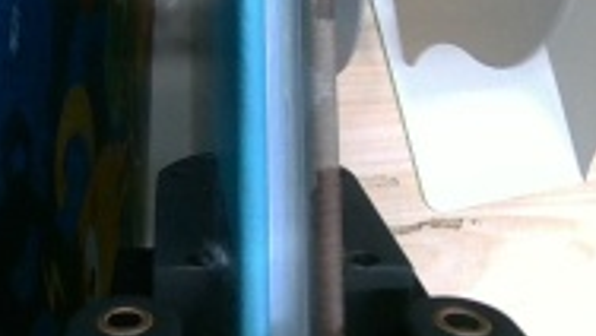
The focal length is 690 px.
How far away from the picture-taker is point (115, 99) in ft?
0.710

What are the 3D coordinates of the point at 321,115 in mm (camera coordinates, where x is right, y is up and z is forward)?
(2, 6, 74)

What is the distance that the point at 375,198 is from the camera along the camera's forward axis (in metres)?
0.343

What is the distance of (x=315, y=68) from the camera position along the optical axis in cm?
7.4

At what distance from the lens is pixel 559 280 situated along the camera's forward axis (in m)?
0.360

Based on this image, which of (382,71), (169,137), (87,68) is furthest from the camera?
(382,71)

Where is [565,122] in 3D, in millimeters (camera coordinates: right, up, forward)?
(134, 24, 376)

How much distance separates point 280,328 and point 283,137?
2.0cm

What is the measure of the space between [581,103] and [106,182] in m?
0.258

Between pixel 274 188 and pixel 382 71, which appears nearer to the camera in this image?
pixel 274 188

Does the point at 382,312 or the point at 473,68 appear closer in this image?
the point at 382,312

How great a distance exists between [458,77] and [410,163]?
2.05 inches

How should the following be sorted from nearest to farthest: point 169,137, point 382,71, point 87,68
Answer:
point 87,68 → point 169,137 → point 382,71

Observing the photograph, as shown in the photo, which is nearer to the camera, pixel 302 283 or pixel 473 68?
pixel 302 283

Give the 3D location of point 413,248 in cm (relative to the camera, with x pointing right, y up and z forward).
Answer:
(5.4, -3.9, 34.4)

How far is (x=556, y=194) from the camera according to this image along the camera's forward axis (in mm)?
368

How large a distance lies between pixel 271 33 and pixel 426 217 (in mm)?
284

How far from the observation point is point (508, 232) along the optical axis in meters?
0.358

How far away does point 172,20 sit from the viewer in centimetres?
33.1

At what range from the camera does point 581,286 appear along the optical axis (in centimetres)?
36.3

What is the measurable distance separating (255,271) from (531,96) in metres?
0.329

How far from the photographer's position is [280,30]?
0.074 m

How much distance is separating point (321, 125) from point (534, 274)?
1.017 feet
